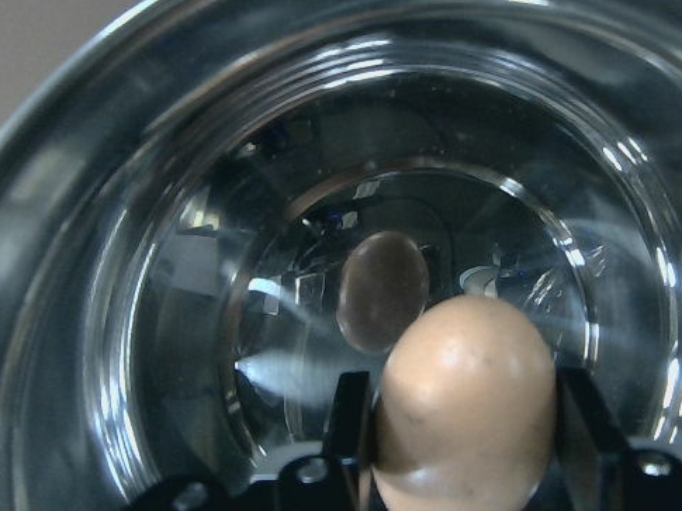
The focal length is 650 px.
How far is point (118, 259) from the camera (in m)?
0.189
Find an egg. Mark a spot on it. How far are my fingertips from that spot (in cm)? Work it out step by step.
Where the fingertips would meet: pixel (461, 409), depth ≈ 16.0 cm
Egg: pixel (466, 411), depth ≈ 13.6 cm
Forward = object depth - fingertip depth = 13.6 - 16.0 = -2.4 cm
Right of the fingertips ≈ -0.1 cm
Down from the fingertips ≈ -0.8 cm
Total distance = √(forward² + right² + down²) = √((-2.4)² + (-0.1)² + (-0.8)²) = 2.5 cm
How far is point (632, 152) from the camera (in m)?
0.217
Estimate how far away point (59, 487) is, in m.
0.158
